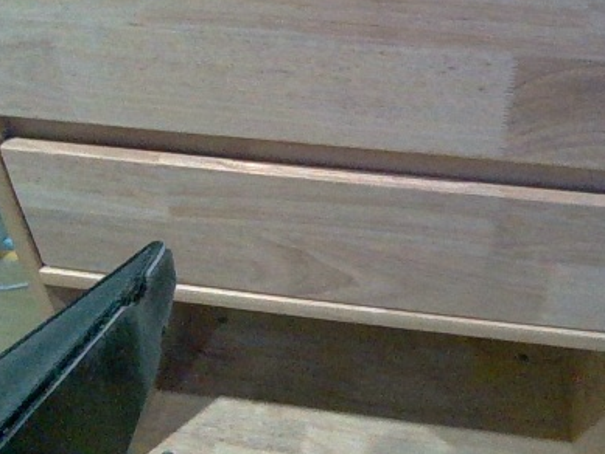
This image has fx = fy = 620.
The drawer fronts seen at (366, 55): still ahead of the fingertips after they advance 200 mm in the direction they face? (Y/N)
Y

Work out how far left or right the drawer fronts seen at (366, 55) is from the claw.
left by 7 mm

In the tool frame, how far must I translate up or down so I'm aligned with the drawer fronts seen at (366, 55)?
down by 82 mm

